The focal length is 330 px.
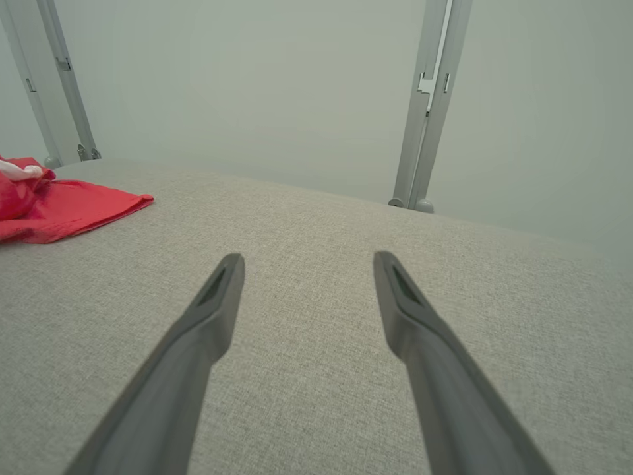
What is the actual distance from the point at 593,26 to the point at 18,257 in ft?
2.730

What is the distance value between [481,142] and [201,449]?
659 millimetres

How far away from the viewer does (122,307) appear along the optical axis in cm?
24.3

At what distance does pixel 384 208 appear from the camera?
408 millimetres

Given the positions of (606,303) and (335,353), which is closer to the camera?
(335,353)

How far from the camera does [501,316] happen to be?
0.256 meters

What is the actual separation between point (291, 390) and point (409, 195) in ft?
1.932

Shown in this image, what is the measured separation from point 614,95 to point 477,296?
520mm

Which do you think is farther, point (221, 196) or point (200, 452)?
point (221, 196)

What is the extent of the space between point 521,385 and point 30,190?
1.704 feet

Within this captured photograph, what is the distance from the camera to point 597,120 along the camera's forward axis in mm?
556

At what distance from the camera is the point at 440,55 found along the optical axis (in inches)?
23.01

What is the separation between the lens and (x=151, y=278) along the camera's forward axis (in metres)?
0.271

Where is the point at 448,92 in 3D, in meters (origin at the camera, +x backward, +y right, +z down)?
(-0.606, 0.243, -0.268)

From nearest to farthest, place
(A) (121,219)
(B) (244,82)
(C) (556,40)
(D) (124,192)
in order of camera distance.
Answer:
(A) (121,219) < (D) (124,192) < (C) (556,40) < (B) (244,82)

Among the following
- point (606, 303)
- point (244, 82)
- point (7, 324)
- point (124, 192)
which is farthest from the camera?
point (244, 82)

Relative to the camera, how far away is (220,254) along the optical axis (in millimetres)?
301

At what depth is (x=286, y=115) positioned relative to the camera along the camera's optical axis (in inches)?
28.07

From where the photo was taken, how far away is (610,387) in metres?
0.210

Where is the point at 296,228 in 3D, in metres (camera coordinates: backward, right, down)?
(-0.344, -0.022, -0.010)

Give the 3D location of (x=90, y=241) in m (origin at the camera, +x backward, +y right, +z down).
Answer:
(-0.317, -0.233, 0.004)

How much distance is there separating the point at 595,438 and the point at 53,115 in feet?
3.806

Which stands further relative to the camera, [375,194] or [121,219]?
[375,194]
